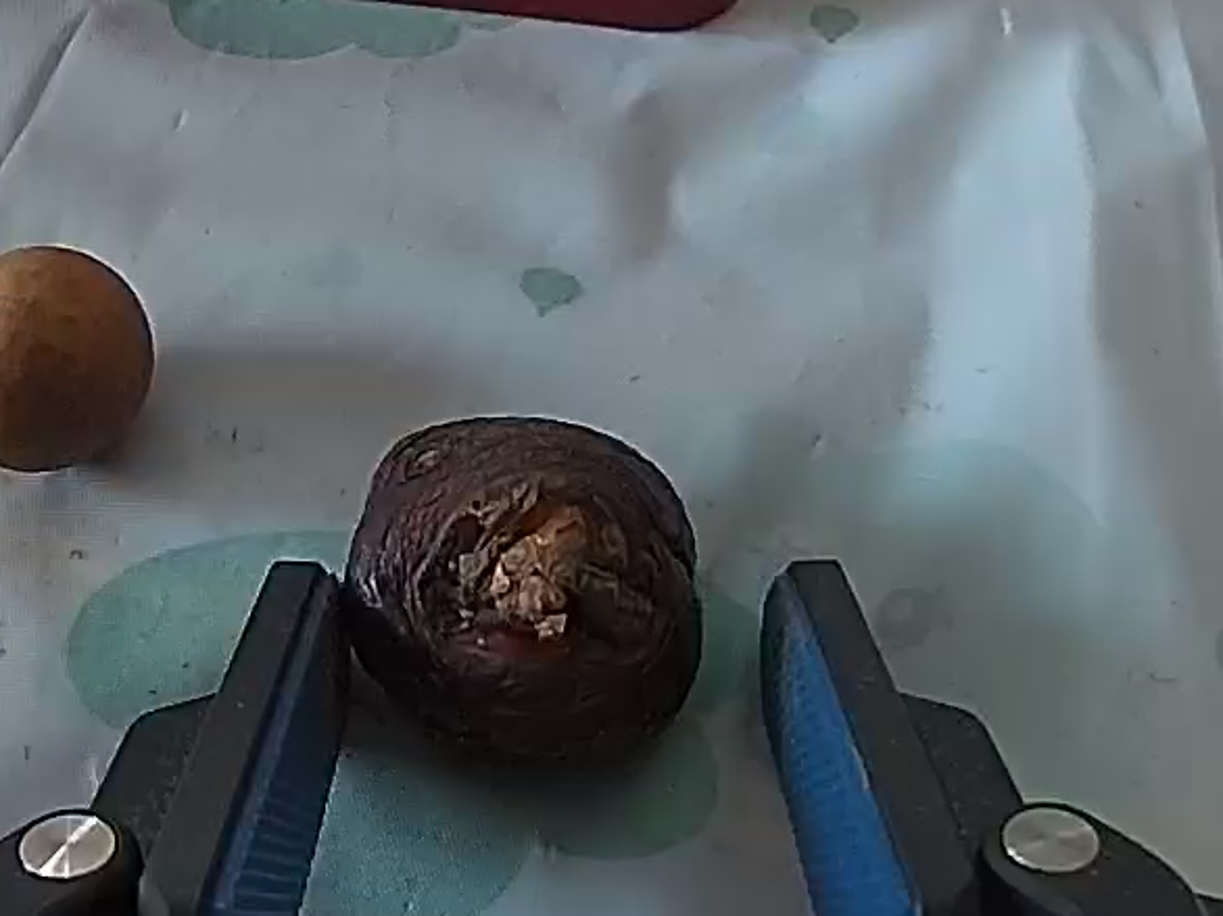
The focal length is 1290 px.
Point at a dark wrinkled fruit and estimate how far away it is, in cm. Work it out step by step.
Pixel: (516, 556)
Endpoints: (349, 591), (693, 591)
Size in pixels = 693 - 349 = 344 px
Physical size ~ 3.2 cm
Distance from the camera = focal length * physical size / size in pixels = 1290 * 3.2 / 344 = 12.0 cm
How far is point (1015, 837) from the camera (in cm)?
7.6
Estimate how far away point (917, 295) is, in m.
0.154
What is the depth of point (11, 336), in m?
0.127
